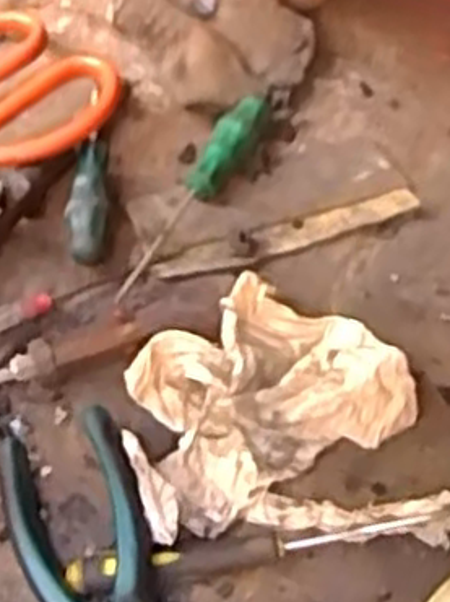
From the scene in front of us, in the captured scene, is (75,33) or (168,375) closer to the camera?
(168,375)

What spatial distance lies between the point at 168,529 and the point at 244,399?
2.72 inches

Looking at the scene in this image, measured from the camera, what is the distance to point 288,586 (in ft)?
1.47

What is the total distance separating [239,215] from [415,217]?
0.289ft

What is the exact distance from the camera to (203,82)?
60.4 cm

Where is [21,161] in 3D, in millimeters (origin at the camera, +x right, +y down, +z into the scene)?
(-101, -68, 547)

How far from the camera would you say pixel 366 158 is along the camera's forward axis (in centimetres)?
59.0

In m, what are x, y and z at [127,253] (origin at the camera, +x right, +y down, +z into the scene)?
(-0.048, -0.023, 0.546)

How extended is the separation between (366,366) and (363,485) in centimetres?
5.2

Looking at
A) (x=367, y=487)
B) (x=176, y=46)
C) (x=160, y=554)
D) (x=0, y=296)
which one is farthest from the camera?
(x=176, y=46)

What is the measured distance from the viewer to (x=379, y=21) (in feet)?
2.16

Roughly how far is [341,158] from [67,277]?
16.1cm

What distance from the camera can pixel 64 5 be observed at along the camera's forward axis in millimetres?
647

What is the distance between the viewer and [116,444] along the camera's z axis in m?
0.44

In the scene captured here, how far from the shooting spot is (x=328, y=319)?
1.689ft

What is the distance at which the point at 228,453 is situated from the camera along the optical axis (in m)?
0.47

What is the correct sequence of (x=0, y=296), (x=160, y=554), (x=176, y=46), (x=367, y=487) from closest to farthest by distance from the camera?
(x=160, y=554) → (x=367, y=487) → (x=0, y=296) → (x=176, y=46)

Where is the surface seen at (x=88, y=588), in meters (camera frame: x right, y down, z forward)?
(-0.055, 0.117, 0.434)

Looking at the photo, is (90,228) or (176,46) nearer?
(90,228)

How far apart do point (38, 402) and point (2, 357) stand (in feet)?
0.09

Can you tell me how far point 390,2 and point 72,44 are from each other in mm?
182

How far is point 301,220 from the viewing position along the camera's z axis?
0.56 meters

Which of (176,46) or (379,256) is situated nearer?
(379,256)
